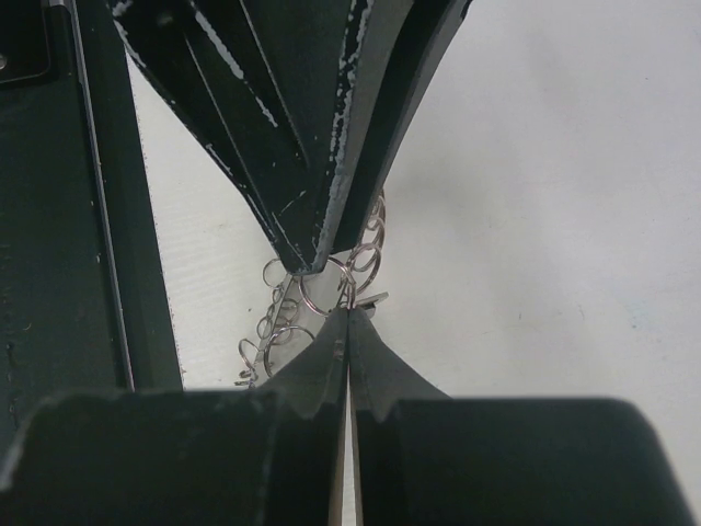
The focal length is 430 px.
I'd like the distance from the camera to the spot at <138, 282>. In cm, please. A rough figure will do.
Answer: 28 centimeters.
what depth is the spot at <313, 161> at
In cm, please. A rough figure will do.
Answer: 10 centimeters.
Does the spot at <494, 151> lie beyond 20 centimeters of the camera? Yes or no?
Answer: Yes.
